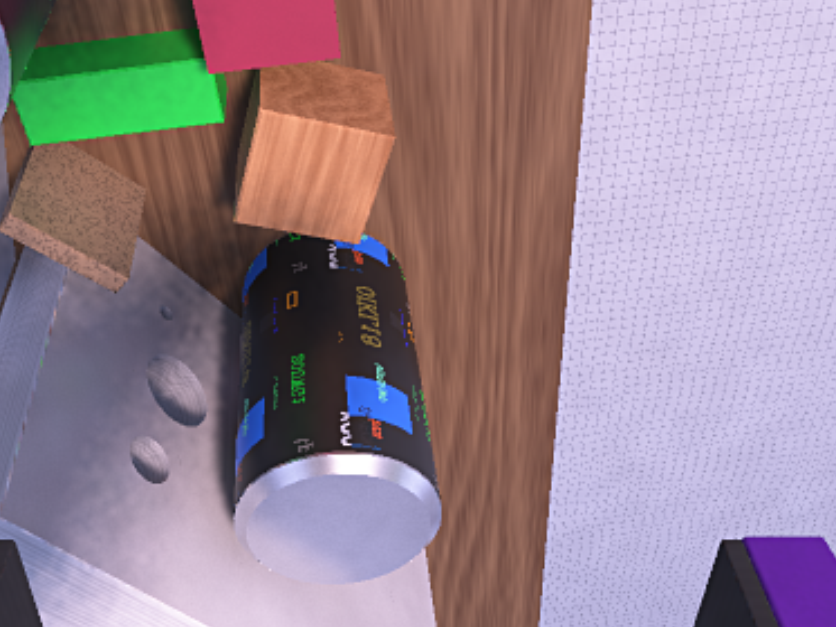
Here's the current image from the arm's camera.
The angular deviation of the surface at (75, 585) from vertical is 90 deg.
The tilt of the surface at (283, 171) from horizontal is 0 deg.
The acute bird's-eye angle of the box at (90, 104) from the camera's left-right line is 3 deg.
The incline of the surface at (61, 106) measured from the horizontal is 0 deg.
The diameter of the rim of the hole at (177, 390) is 2.9 cm.
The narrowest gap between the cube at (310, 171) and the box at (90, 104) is 0.8 cm.
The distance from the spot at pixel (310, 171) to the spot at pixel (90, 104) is 7.3 cm.
